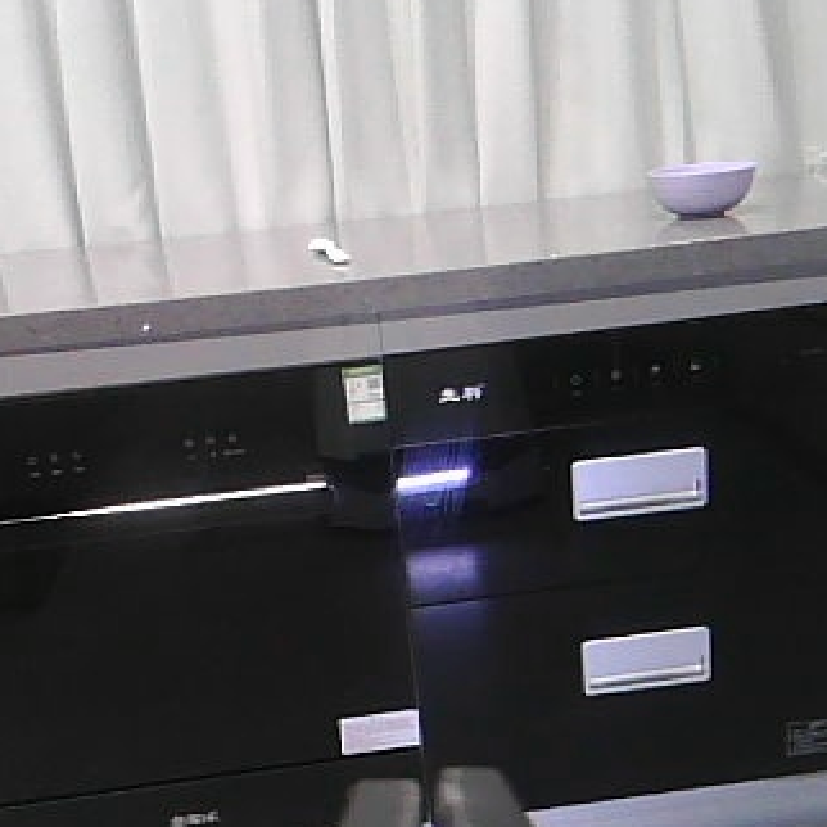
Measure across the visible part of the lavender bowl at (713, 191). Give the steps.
Real size ≈ 11.5 cm
Edge pixels: (653, 191), (748, 191)
Size in pixels = 748 − 653 = 95 px
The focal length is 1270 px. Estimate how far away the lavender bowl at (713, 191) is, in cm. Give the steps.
Distance = focal length × real size ÷ size in pixels = 1270 × 11.5 ÷ 95 = 153.7 cm
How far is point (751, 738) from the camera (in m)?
1.67
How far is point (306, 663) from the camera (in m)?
1.56
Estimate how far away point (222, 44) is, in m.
1.92
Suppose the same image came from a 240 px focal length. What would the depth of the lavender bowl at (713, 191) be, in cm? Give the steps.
Distance = focal length × real size ÷ size in pixels = 240 × 11.5 ÷ 95 = 29.1 cm
